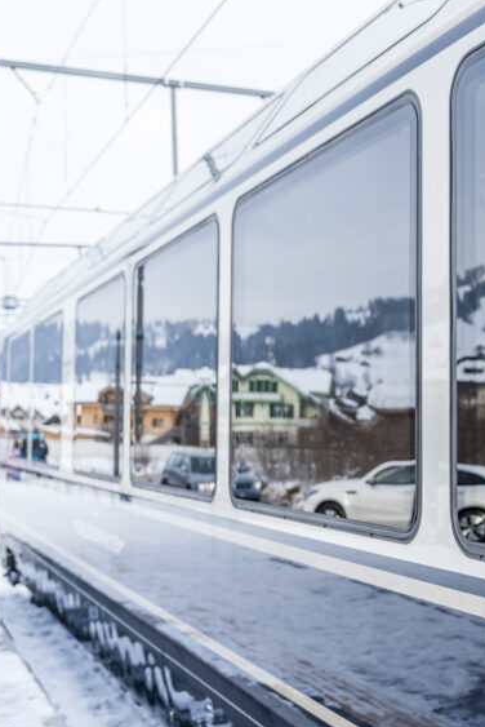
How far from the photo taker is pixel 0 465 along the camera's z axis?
10.5m

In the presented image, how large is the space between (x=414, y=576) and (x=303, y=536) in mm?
661

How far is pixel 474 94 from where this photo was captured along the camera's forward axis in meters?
2.31

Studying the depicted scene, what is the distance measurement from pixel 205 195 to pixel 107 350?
1.83 m

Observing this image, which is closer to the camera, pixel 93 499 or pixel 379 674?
pixel 379 674

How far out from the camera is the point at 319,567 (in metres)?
2.94

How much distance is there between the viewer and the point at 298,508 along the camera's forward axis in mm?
3149

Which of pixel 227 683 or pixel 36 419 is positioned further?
pixel 36 419

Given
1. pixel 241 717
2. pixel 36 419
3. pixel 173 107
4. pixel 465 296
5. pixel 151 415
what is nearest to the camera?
pixel 465 296

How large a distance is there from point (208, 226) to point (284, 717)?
2.12 meters

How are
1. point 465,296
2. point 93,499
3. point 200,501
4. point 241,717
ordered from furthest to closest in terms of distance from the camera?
1. point 93,499
2. point 200,501
3. point 241,717
4. point 465,296

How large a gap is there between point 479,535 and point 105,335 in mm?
3868

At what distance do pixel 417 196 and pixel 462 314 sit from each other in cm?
40

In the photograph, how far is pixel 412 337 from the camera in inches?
99.1

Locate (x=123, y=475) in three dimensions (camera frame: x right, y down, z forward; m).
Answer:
(-0.71, 0.67, 5.22)

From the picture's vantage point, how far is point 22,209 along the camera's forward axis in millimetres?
16995

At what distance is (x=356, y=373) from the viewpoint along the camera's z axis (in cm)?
282

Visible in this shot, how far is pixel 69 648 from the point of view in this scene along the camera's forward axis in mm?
6561

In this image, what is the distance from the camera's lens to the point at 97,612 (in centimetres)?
559

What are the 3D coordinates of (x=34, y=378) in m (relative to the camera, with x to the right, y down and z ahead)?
(-1.97, 0.15, 8.27)

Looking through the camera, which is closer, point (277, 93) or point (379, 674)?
point (379, 674)

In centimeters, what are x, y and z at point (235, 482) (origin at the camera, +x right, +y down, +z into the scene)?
(-3, 49, 365)

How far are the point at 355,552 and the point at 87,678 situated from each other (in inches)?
144
